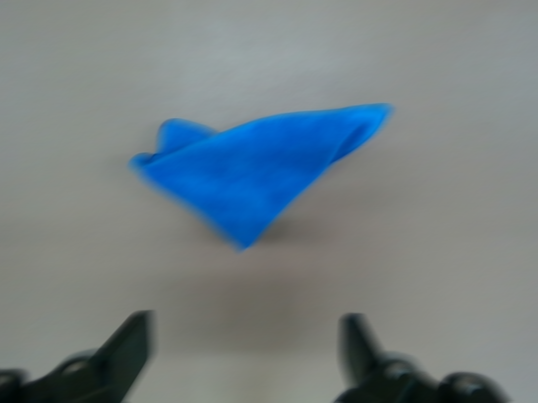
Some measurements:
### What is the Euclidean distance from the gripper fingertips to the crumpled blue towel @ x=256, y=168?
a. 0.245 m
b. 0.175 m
a

